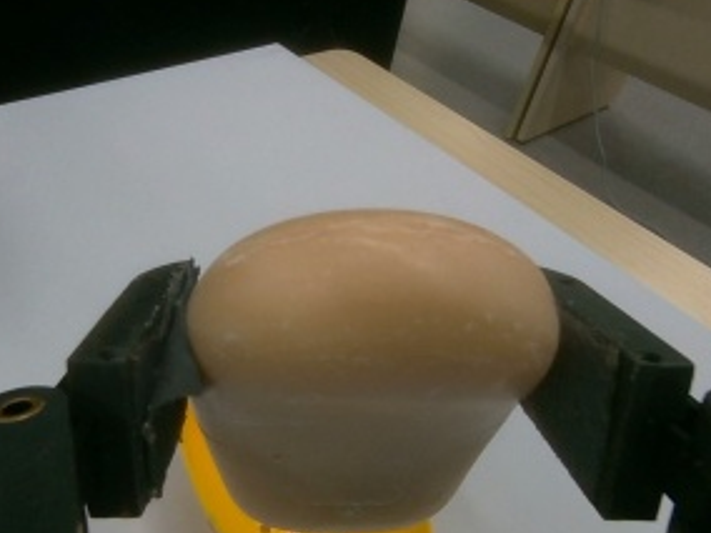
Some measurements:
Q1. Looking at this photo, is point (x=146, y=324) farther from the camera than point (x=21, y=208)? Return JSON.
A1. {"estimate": false}

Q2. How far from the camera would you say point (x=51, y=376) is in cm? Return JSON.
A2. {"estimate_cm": 25.4}

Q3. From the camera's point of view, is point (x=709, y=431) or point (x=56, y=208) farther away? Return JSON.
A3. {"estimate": "point (x=56, y=208)"}

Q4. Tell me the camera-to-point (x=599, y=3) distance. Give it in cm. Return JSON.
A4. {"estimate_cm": 186.8}

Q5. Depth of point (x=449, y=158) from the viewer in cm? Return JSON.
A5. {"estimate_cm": 46.5}

